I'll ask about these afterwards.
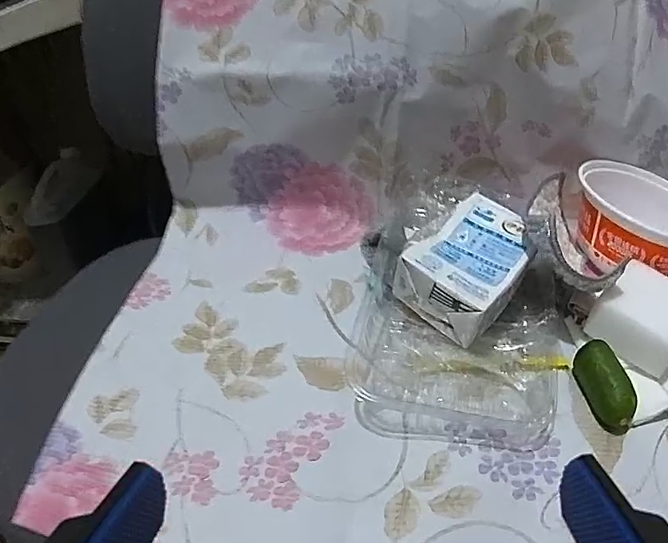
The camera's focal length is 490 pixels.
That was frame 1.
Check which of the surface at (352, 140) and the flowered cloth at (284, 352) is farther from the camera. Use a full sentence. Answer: Between the flowered cloth at (284, 352) and the surface at (352, 140), the one that lies farther from the camera is the surface at (352, 140).
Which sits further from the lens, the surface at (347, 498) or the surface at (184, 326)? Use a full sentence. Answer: From the camera's viewpoint, the farther of the surface at (184, 326) and the surface at (347, 498) is the surface at (184, 326).
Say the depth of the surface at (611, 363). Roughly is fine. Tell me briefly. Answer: The surface at (611, 363) is at a depth of 276 millimeters.
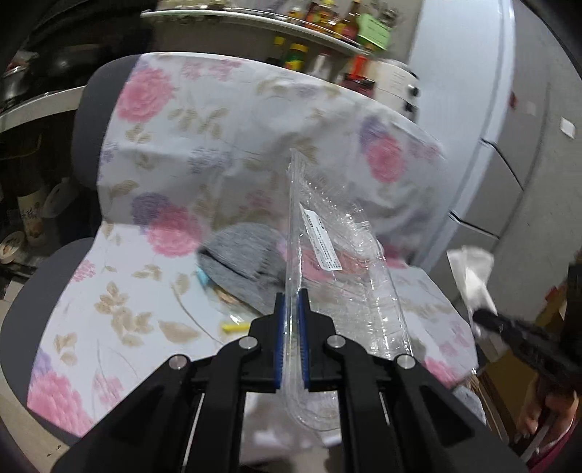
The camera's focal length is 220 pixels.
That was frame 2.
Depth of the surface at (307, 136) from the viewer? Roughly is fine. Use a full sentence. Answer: Measured from the camera, the surface at (307, 136) is 357 millimeters away.
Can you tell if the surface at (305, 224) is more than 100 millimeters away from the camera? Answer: yep
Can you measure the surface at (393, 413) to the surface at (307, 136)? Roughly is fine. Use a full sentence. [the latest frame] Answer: distance from the surface at (393, 413) to the surface at (307, 136) is roughly 391 millimeters
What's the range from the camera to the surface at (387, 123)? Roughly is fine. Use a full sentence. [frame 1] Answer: Measured from the camera, the surface at (387, 123) is 431 millimeters away.
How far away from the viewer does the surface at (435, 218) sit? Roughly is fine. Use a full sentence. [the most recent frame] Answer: The camera sees the surface at (435, 218) at a depth of 618 millimeters.
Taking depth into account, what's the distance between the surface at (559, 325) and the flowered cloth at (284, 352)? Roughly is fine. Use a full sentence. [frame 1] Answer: The flowered cloth at (284, 352) lies at a distance from the surface at (559, 325) of about 202 millimeters.
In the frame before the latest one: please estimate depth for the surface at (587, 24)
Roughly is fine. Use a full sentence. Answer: The range from the camera to the surface at (587, 24) is 368 millimeters.
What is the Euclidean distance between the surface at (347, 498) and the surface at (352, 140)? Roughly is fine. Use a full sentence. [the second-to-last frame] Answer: The Euclidean distance from the surface at (347, 498) to the surface at (352, 140) measures 314 millimeters.
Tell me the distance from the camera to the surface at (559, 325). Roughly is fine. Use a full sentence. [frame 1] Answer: The distance between the lens and the surface at (559, 325) is 325 millimeters.
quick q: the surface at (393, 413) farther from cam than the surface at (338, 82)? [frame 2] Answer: nope
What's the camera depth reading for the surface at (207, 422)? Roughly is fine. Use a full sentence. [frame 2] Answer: The surface at (207, 422) appears at a camera distance of 40 millimeters.
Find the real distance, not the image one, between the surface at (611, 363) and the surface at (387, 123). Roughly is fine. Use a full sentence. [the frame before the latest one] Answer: The segment joining the surface at (611, 363) and the surface at (387, 123) has a length of 278 millimeters.
